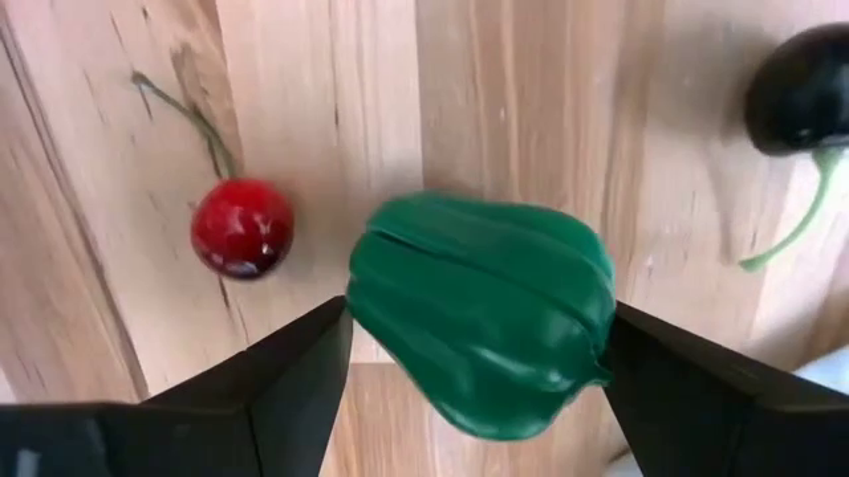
**Question:** Would a robot that believes the dark cherry near (796, 92) is further right than the green toy pepper near (479, 312) in this view be mistaken? Return JSON.
**Answer:** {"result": "no"}

**Question:** Which image half, right or left, should the arm drop a lid in so it shares a side with the red cherry near (242, 227)? Return JSON.
**Answer:** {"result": "left"}

**Question:** If a text caption were centered exactly between the dark cherry near (796, 92) and the green toy pepper near (479, 312), on which side of the caption would the dark cherry near (796, 92) be: right or left? Return JSON.
**Answer:** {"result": "right"}

**Question:** Placing ten identical items end to end, which would make the longer row: ten of the green toy pepper near (479, 312) or the red cherry near (242, 227)? Return JSON.
**Answer:** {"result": "the green toy pepper"}

**Question:** If pixel rows were numbered from the bottom of the photo upward, which of the green toy pepper near (479, 312) or the dark cherry near (796, 92) would sit on a lower-numbered row? Return JSON.
**Answer:** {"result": "the green toy pepper"}

